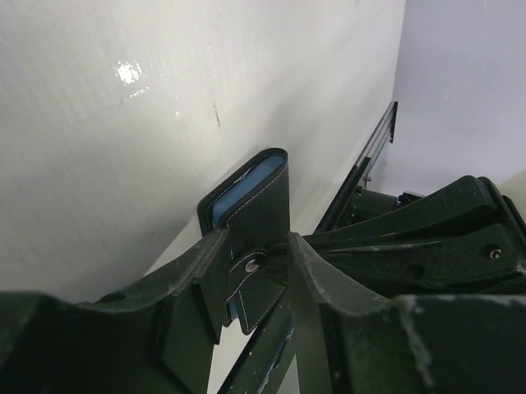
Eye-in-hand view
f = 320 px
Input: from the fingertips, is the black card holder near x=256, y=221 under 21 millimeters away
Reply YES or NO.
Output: NO
